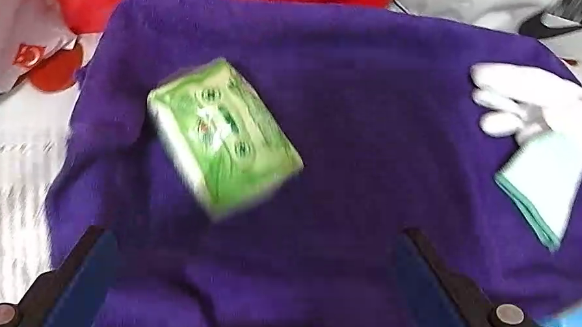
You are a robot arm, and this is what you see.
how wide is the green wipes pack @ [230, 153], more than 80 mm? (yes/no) no
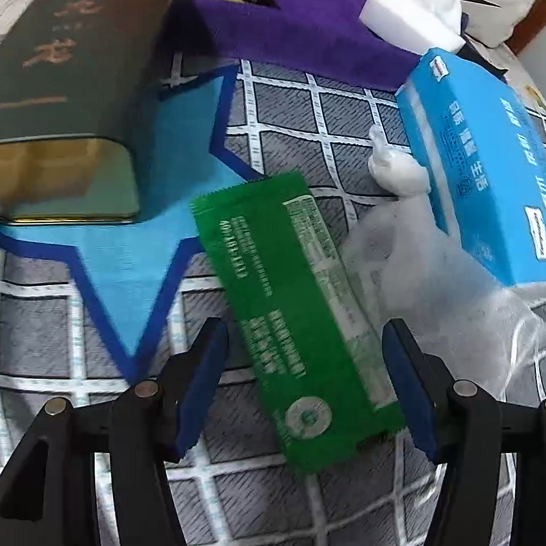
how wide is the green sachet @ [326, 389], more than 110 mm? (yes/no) no
